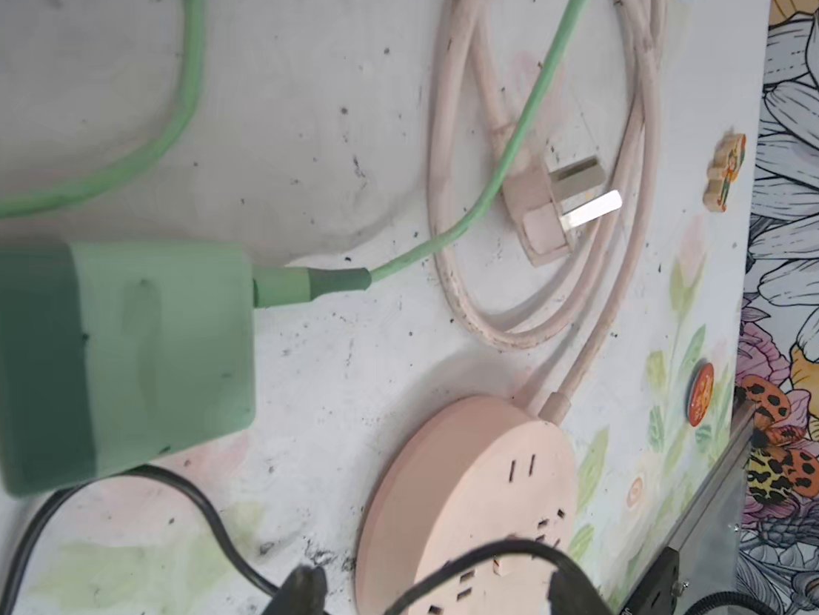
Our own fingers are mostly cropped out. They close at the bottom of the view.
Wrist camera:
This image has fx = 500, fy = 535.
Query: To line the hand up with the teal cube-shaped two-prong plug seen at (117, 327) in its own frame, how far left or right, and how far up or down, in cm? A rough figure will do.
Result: The gripper should go 6 centimeters left and 4 centimeters up.
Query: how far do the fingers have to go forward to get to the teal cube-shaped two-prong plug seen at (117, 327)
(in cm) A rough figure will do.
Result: Roughly 2 centimeters.
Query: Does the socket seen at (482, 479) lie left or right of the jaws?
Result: Easy: right.
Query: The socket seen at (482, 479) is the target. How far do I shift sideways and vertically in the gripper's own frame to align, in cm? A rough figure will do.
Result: In the gripper's frame, pointing the fingers straight at the socket seen at (482, 479) calls for a shift of 2 centimeters right and 4 centimeters down.
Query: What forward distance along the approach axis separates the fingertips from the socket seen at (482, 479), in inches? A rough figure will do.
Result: Approximately 3 inches.
